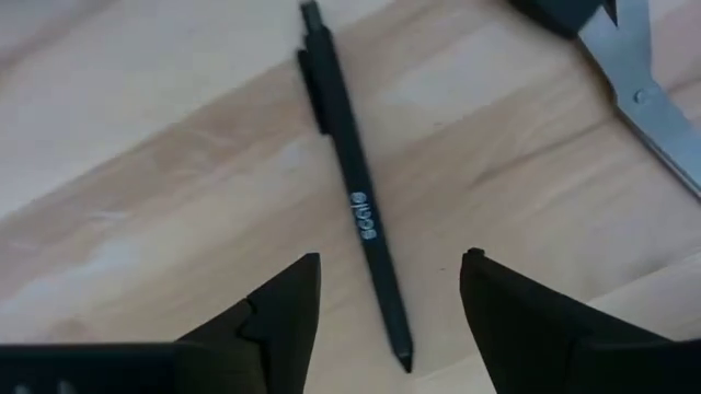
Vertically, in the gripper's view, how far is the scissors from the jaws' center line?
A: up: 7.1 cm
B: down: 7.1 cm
A
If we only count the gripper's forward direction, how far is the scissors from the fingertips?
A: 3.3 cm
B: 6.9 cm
A
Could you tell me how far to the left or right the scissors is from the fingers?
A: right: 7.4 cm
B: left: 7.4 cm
A
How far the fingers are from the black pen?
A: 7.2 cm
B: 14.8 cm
A
